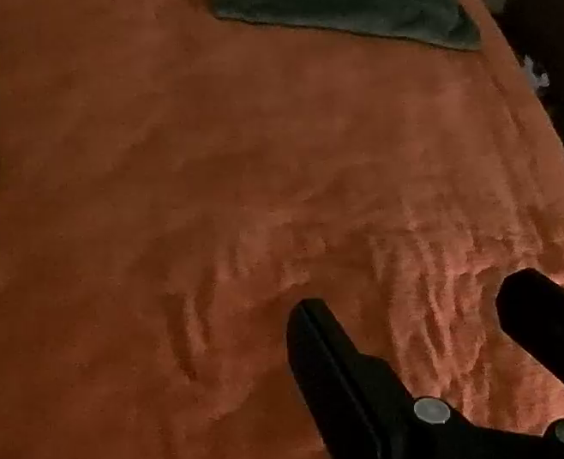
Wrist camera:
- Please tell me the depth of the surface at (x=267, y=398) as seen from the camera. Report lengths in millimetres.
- Roughly 491 millimetres.
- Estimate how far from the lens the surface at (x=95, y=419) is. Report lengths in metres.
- Roughly 0.425 metres.
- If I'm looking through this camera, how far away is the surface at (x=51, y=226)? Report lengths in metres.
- Roughly 0.503 metres.
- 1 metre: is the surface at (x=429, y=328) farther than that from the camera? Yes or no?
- No.
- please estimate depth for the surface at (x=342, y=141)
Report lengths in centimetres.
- Roughly 71.2 centimetres.
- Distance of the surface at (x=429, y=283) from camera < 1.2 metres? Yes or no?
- Yes.
